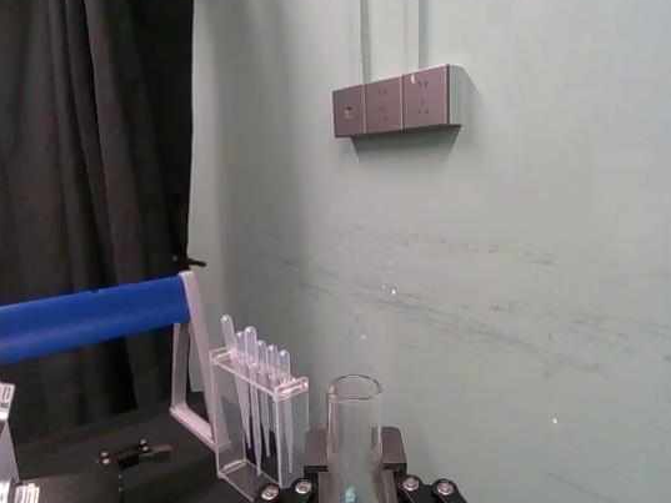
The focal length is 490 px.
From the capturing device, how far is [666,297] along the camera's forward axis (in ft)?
1.952

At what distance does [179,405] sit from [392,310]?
43.4 cm

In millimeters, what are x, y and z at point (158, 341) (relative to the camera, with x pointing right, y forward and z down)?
(-378, 1030, 192)

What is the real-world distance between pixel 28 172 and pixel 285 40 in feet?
2.171

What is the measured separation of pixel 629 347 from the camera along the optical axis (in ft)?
2.074

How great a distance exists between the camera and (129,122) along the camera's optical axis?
98.8 cm

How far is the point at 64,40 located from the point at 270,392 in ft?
2.895

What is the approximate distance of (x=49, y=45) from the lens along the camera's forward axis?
3.426 ft

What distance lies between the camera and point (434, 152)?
0.832 meters

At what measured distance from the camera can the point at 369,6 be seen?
0.902 m

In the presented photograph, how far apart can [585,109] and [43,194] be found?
1.101 metres

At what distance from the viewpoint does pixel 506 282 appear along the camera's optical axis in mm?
757

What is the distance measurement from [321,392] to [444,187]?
59.9 centimetres

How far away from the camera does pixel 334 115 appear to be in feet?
3.124

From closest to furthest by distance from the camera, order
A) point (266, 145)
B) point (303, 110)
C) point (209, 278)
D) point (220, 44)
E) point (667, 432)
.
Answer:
1. point (667, 432)
2. point (303, 110)
3. point (266, 145)
4. point (220, 44)
5. point (209, 278)

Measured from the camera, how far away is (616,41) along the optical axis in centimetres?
60.7

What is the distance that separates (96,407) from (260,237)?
57.6 cm

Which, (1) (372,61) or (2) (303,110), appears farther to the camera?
(2) (303,110)

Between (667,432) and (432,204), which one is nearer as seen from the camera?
(667,432)

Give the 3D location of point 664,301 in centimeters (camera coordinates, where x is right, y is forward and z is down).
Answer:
(39.6, 59.6, 6.1)

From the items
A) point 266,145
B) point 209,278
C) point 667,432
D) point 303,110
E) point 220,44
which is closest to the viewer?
point 667,432

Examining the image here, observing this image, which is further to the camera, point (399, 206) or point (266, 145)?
point (266, 145)

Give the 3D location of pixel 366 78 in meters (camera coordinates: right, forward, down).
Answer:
(0.057, 0.923, -0.321)
